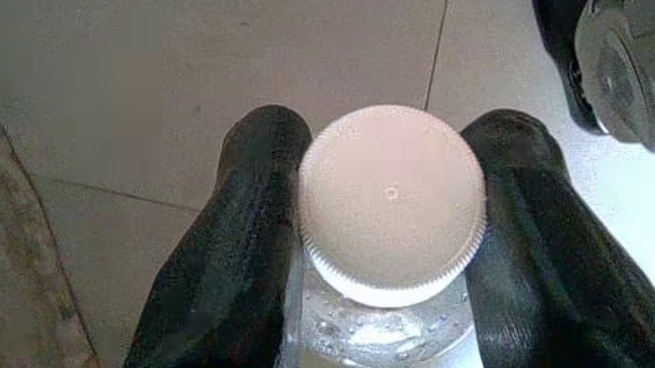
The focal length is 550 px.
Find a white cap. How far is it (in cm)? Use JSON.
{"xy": [392, 178], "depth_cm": 8.1}
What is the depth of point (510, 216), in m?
0.07
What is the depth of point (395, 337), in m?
0.09
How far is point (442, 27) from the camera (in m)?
0.61
